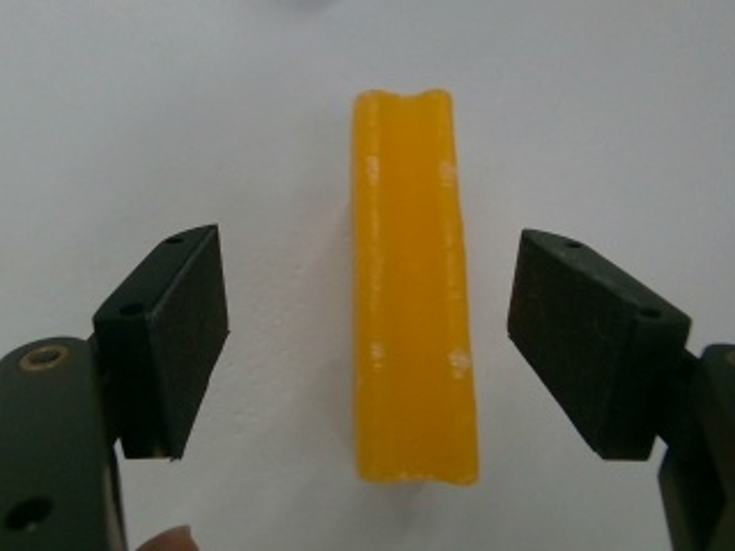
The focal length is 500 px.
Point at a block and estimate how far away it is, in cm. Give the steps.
Position in the image: (412, 285)
Edges: (399, 96), (419, 481)
Span in pixels = √((419 − 399)² + (481 − 96)²) = 386 px
True span ≈ 10.6 cm
Depth = focal length × true span ÷ span in pixels = 500 × 10.6 ÷ 386 = 13.7 cm
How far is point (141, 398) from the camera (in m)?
0.078
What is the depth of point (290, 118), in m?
0.221
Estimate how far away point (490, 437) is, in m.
0.181
